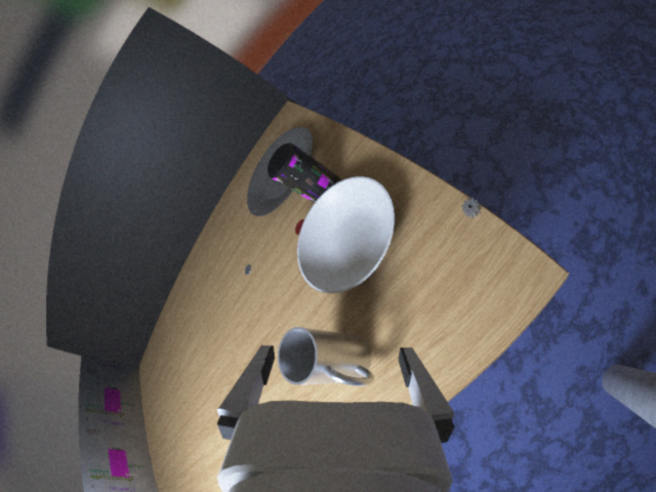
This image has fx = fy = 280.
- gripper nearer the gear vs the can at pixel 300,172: the gear
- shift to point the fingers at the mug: 0in to the left / 4in down
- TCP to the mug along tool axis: 4in
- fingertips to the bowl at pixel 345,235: 12in
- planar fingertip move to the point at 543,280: 9in to the right / 0in up
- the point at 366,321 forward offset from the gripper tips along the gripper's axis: 8in
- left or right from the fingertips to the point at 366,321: right
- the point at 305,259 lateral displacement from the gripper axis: 2in to the left
